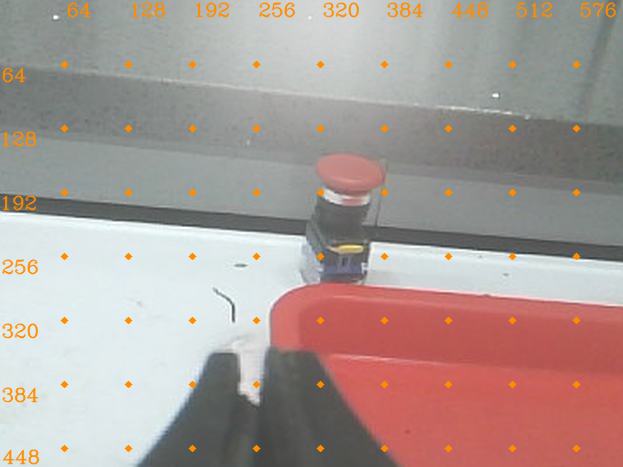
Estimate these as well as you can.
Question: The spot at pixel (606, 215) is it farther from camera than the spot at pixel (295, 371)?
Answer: Yes

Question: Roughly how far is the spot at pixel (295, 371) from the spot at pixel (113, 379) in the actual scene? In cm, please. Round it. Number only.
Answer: 30

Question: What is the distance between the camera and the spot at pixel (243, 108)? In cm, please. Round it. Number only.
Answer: 51

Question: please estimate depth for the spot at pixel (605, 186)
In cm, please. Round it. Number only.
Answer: 56

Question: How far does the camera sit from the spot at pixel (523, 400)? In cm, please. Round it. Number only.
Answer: 42

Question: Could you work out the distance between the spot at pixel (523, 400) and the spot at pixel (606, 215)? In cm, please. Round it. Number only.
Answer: 19

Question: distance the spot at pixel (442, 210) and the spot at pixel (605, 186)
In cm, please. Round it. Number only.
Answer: 10

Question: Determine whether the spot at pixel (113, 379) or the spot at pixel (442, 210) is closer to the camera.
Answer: spot at pixel (113, 379)

